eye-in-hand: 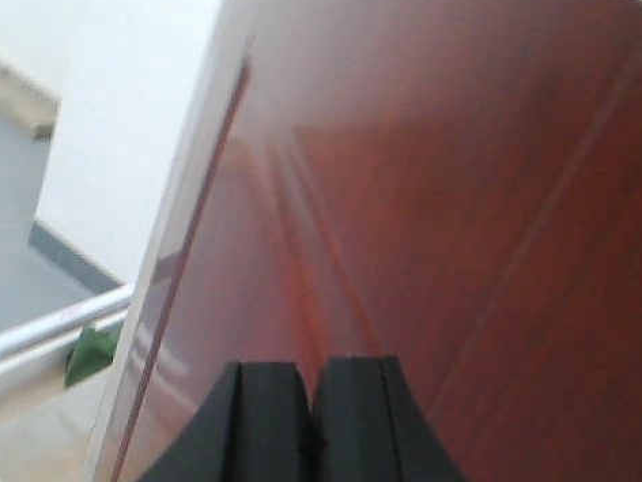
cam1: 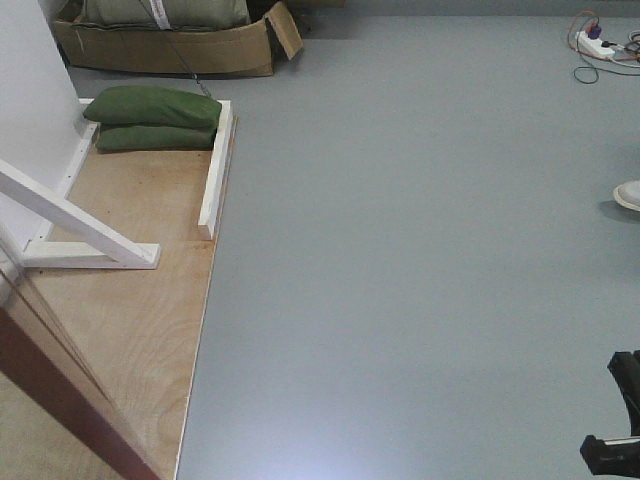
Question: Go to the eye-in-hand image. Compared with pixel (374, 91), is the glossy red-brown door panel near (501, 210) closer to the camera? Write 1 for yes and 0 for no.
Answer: 1

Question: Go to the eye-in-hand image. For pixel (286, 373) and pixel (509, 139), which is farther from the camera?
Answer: pixel (509, 139)

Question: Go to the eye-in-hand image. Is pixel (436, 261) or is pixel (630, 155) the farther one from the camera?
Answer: pixel (436, 261)

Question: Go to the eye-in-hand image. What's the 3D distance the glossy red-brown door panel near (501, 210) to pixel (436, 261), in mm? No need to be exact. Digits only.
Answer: 29

